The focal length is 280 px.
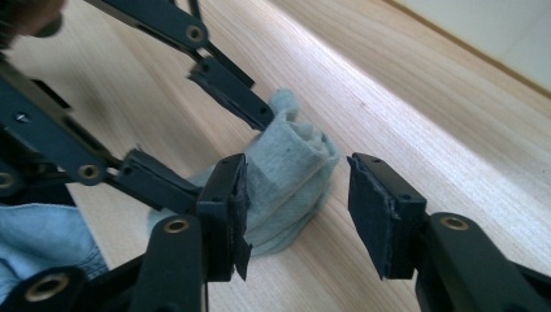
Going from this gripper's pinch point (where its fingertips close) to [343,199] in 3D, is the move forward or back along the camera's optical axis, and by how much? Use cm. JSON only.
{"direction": "forward", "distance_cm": 2.4}

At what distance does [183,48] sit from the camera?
105mm

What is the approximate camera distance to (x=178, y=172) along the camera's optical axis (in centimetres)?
16.0

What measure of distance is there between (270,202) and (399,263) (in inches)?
1.77

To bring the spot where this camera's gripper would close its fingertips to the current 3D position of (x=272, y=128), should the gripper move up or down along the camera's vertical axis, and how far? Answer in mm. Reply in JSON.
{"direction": "up", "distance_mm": 18}

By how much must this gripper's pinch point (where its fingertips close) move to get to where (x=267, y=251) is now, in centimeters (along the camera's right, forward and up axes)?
(-1.2, 2.1, -3.6)

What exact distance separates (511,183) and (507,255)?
0.101ft

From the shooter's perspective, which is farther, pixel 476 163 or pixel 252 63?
pixel 252 63

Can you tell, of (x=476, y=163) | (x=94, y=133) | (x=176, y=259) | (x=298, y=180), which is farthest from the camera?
(x=94, y=133)

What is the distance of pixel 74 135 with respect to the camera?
8.8 cm

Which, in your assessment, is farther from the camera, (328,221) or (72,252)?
(72,252)

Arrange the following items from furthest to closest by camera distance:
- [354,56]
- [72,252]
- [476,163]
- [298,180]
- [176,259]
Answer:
[72,252]
[354,56]
[476,163]
[298,180]
[176,259]

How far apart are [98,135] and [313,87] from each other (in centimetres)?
13.9

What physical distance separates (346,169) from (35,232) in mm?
282

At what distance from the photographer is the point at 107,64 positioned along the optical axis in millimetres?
198

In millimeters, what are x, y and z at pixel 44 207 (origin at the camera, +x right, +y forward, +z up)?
(-215, 262, -47)

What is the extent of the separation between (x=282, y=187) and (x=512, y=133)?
11.3 centimetres

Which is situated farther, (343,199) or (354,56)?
(354,56)

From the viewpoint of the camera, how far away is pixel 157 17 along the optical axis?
94mm

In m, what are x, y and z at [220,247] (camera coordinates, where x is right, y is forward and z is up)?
(-0.012, 0.065, -0.021)

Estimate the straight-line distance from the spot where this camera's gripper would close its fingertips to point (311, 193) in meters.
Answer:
0.011

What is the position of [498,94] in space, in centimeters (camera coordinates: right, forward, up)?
(10.9, 13.6, 3.1)

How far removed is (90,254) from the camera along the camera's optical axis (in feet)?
0.796

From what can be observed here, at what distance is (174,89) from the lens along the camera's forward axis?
0.179 m

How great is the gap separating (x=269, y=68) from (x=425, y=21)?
0.294 feet

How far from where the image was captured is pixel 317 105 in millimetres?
154

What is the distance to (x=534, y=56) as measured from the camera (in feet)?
0.397
